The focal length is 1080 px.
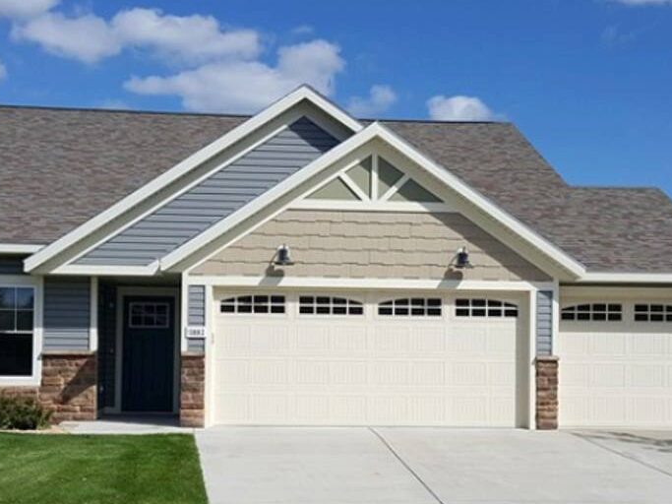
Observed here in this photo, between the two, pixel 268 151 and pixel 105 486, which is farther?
pixel 268 151

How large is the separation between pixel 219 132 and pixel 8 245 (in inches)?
234

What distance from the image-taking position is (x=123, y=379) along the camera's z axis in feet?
66.0

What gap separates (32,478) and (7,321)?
21.3 feet

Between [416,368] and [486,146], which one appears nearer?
[416,368]

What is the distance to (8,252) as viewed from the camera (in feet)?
58.0

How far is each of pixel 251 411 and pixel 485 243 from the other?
474 cm

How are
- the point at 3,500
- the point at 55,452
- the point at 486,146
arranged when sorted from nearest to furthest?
1. the point at 3,500
2. the point at 55,452
3. the point at 486,146

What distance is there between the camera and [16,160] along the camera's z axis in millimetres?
20320

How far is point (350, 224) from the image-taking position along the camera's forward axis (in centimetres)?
1766

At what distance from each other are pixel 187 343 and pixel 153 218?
7.66ft

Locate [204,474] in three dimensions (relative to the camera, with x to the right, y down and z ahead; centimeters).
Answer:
(-156, 265, 1274)

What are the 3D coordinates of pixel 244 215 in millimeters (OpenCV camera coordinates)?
(-1459, -589, 17152)

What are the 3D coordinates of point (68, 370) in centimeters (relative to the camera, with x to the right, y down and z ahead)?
(-451, 200, 1799)

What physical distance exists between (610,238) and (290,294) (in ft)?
19.8

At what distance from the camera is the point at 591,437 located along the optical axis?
17201 mm

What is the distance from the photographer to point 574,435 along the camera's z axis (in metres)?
17.3

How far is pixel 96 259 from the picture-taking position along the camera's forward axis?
17.7 metres

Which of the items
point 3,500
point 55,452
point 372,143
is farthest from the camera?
point 372,143

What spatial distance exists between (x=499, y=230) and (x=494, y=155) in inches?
230

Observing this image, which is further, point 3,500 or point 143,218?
point 143,218

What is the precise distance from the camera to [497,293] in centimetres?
1806

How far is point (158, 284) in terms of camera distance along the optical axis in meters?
19.9
